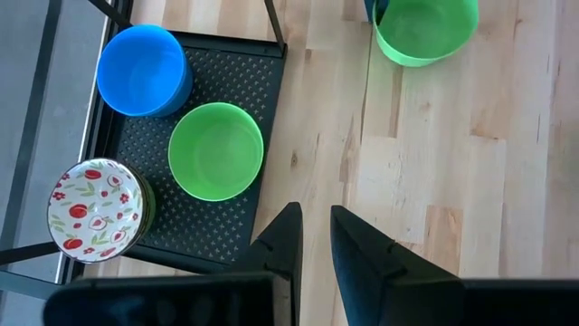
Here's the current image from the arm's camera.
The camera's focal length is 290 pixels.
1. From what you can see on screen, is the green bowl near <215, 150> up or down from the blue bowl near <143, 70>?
down
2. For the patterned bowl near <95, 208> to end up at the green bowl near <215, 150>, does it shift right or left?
right
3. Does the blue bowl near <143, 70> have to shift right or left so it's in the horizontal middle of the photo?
right
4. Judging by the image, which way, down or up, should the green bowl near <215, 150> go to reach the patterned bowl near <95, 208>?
down
